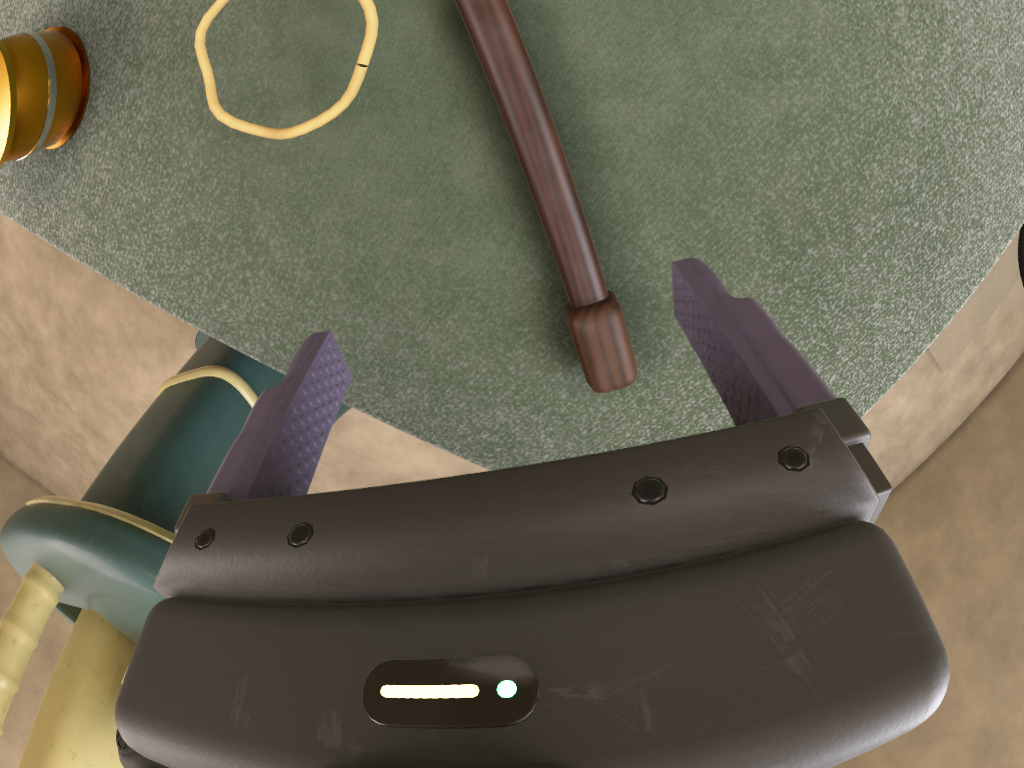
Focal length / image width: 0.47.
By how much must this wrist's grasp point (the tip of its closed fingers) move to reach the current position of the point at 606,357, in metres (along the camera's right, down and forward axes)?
(0.084, -0.002, 0.253)

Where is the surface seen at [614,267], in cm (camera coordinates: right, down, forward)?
(9.0, -10.2, 40.6)

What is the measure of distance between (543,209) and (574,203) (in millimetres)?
24

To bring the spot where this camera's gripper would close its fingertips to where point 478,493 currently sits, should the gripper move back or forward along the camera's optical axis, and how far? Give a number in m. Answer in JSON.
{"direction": "back", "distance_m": 0.086}

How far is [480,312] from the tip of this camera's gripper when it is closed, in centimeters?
28.7

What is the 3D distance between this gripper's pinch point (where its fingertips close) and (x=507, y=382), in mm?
329

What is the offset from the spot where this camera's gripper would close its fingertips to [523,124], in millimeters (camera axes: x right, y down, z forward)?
(12, -163, 155)

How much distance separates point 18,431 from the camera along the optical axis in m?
1.572

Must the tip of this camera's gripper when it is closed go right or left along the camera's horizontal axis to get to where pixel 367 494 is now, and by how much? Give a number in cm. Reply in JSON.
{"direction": "left", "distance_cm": 1.8}

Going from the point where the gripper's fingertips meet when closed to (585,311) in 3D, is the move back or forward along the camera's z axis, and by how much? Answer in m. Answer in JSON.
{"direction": "forward", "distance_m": 0.236}

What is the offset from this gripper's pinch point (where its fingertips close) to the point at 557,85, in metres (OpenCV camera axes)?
(0.038, -0.207, 0.166)

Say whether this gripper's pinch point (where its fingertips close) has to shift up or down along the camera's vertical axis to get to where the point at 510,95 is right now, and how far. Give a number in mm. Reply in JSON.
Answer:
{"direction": "up", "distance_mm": 180}

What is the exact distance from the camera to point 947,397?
138.9 centimetres

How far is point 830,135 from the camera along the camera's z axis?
12.61 inches

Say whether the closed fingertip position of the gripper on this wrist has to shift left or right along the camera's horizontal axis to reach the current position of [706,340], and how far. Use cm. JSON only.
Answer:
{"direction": "right", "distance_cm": 5.5}

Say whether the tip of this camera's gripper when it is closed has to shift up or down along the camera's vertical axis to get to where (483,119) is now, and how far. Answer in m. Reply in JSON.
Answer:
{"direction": "up", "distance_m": 0.184}

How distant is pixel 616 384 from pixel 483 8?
323mm

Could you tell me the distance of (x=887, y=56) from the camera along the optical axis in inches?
10.47

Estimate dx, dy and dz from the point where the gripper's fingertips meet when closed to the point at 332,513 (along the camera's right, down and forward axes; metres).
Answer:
(-0.023, 0.040, -0.084)

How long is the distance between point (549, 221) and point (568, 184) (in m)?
0.032
